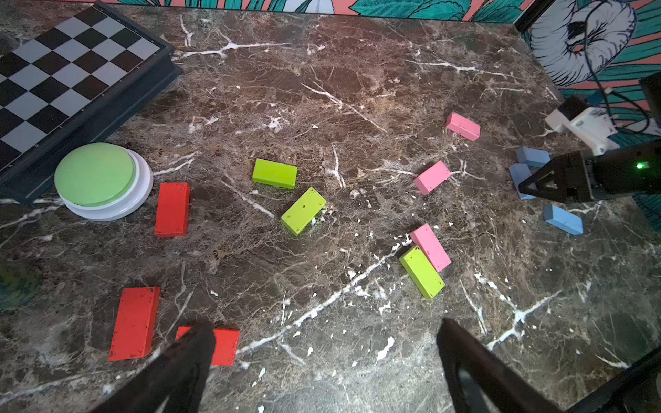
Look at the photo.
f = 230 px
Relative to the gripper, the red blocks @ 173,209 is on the left.
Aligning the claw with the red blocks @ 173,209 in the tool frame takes 18.0 cm to the left and 4.5 cm down.
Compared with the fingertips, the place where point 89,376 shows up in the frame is lower.
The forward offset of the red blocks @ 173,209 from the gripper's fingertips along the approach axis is 17.8 cm.
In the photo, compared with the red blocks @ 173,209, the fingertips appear lower.
